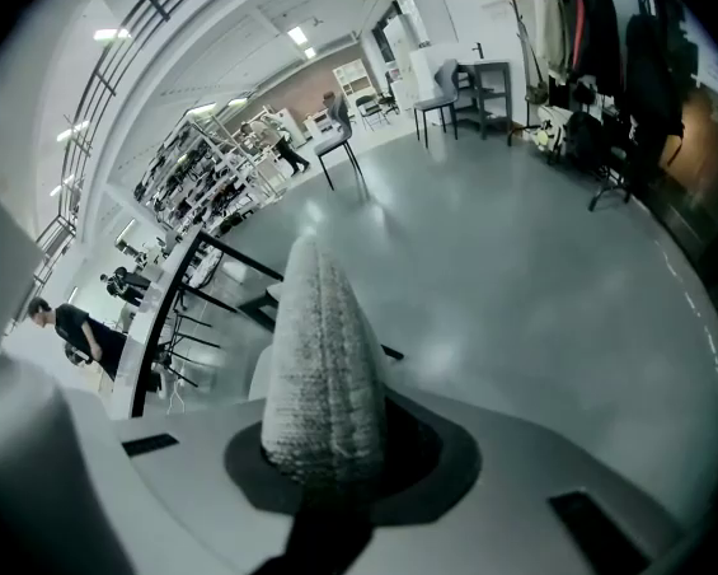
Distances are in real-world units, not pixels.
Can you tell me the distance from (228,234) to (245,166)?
3.791 ft

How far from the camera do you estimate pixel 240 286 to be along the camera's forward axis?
1.668 meters

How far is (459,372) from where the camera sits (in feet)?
2.199

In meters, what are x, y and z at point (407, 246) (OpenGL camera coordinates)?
(0.288, 0.247, -1.110)

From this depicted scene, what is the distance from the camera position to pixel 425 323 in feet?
2.730

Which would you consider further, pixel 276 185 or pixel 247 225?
pixel 276 185

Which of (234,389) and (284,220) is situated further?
(284,220)

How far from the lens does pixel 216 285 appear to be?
6.339 feet

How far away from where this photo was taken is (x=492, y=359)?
0.638 meters

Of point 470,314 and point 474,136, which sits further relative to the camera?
point 474,136

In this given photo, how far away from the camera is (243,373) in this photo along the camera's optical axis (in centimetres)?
111.4

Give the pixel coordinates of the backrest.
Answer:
[320, 358]

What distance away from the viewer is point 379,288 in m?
1.036

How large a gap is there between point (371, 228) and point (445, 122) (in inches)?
77.11

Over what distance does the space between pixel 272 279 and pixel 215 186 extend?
210.4 cm

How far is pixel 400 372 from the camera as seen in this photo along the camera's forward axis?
764 millimetres

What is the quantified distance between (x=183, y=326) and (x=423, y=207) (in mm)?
2928

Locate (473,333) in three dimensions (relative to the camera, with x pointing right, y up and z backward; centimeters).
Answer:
(47.9, -19.4, -72.0)
